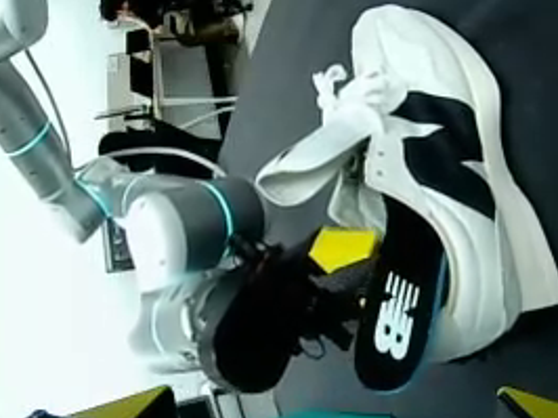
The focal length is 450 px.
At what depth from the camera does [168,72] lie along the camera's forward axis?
359.7cm

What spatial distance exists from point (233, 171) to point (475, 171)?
2.654 feet

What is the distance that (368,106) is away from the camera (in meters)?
0.298

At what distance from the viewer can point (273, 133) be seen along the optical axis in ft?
2.451

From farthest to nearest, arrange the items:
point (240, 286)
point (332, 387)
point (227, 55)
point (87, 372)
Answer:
1. point (227, 55)
2. point (87, 372)
3. point (332, 387)
4. point (240, 286)

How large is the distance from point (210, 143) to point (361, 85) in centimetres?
224.0

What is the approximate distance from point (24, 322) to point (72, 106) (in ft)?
5.772

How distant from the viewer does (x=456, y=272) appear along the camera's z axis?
0.794ft

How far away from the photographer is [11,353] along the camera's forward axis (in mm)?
2688

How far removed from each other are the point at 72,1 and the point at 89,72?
960 millimetres

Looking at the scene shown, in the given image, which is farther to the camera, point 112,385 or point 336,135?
point 112,385

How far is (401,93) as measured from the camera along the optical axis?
0.983 ft

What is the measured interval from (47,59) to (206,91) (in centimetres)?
153.6

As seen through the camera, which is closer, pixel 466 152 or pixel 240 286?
pixel 466 152

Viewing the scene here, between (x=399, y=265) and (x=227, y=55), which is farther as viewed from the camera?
(x=227, y=55)

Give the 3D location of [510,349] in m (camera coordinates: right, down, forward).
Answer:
(0.179, 0.110, 0.299)

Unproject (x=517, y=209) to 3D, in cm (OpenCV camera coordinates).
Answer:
(15.8, -0.1, 26.5)

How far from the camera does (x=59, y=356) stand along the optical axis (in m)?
2.792

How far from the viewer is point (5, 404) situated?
8.308ft

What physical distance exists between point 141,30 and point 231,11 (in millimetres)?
876

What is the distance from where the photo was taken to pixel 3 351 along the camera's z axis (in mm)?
2674

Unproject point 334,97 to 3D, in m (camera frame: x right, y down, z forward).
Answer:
(0.041, -0.085, 0.329)

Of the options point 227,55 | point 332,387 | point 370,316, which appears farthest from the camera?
point 227,55
